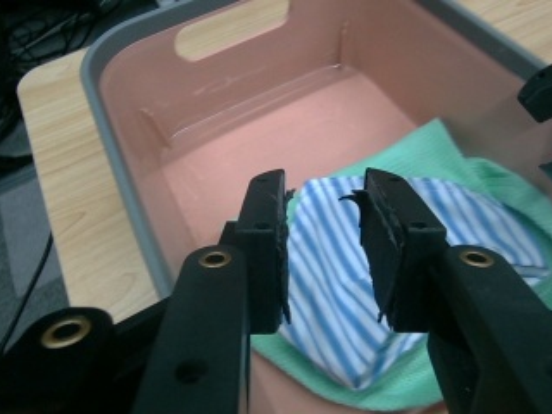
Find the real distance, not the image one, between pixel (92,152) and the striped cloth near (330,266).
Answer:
21.3 centimetres
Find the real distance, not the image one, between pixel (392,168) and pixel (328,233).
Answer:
5.7 centimetres
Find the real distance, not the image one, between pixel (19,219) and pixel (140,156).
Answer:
116.2 centimetres
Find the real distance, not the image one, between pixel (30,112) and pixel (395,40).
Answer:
30.4 centimetres
